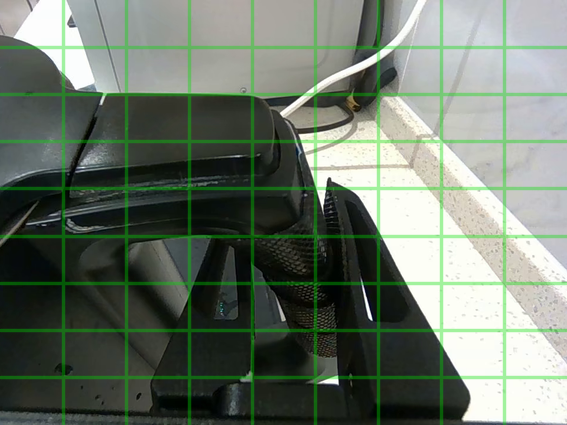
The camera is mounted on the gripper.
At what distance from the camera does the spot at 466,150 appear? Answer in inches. 15.5 inches
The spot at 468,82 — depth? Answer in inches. 14.7 inches
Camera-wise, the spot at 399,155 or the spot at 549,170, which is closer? the spot at 549,170
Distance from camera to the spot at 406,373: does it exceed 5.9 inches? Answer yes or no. no
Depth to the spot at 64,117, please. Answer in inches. 3.4 inches
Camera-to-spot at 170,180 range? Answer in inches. 3.1 inches
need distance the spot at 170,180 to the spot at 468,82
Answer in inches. 14.8 inches
